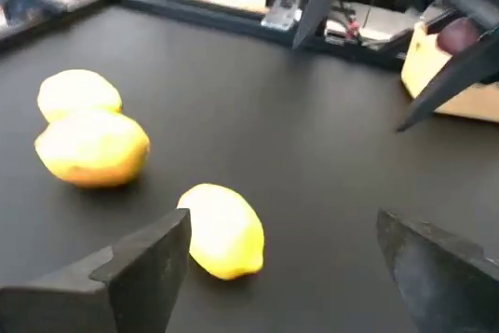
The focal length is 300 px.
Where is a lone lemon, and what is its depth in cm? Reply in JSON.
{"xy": [224, 230], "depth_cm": 18.8}
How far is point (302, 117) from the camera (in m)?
0.377
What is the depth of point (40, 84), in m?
0.344
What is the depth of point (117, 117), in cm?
23.3
